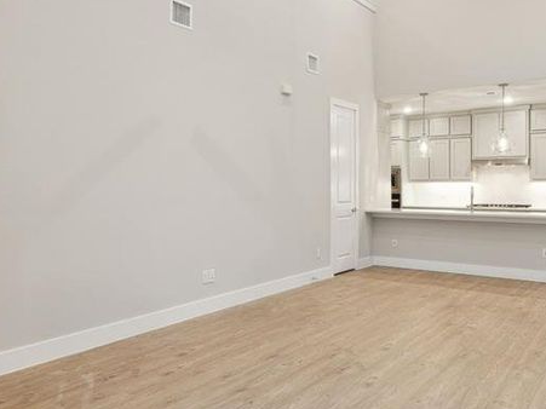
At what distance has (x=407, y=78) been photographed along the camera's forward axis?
8157 mm

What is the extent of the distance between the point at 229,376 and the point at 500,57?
615 centimetres

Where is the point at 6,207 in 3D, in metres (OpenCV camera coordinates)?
(-1.77, 0.02, 3.28)

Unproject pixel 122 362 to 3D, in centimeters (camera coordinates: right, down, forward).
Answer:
(-106, 110, 360)

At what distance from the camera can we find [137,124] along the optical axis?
4.19m

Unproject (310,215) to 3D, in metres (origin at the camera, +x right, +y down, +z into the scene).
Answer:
(0.46, 0.14, 6.70)

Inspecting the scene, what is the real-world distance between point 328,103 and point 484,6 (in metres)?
2.67

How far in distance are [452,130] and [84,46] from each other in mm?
8031

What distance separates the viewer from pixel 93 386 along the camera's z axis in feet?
10.3

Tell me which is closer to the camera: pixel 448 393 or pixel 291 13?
pixel 448 393

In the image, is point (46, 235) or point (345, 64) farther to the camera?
point (345, 64)

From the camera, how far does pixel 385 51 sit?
829 centimetres

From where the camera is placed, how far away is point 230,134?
17.4 ft

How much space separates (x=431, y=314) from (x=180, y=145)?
294 centimetres

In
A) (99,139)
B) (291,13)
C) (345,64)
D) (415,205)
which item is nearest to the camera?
(99,139)

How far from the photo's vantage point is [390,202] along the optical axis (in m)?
8.97

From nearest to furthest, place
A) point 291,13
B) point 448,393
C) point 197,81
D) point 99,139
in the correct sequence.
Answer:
point 448,393
point 99,139
point 197,81
point 291,13

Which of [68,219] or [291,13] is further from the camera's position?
[291,13]

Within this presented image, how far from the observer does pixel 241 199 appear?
5484 millimetres

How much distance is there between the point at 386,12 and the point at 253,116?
3868mm

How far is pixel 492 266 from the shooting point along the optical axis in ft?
24.6

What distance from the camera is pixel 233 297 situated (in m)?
5.36

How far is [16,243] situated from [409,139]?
28.4 ft
